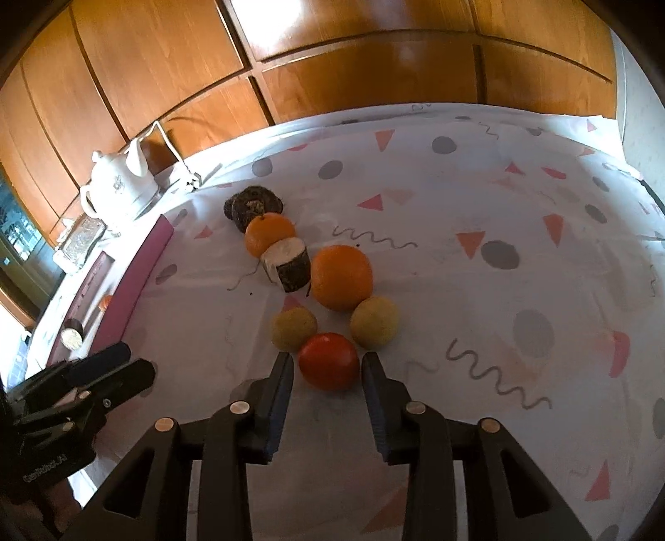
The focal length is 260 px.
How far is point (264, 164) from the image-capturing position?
0.304 metres

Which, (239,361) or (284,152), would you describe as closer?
(239,361)

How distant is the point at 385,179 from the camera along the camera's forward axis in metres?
0.236

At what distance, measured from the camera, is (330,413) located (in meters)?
0.118

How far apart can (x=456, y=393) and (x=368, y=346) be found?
0.174ft

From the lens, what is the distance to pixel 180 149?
1.439ft

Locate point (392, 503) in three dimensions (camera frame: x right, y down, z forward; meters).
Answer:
(0.029, 0.094, 0.081)

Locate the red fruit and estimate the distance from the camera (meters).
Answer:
[329, 360], 0.112 meters

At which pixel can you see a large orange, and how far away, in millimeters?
(342, 278), 136 millimeters

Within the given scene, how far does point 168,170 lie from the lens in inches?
17.91

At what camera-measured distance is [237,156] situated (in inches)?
16.02

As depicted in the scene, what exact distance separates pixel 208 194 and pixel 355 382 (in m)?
0.308

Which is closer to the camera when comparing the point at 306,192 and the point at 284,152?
the point at 306,192

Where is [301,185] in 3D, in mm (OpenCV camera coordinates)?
(-28, -117, 270)

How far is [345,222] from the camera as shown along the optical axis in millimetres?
210

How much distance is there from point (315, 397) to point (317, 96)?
44.9 cm

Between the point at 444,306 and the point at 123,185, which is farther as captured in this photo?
the point at 123,185

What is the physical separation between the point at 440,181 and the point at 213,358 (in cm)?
24.7

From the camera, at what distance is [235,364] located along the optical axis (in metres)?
0.148
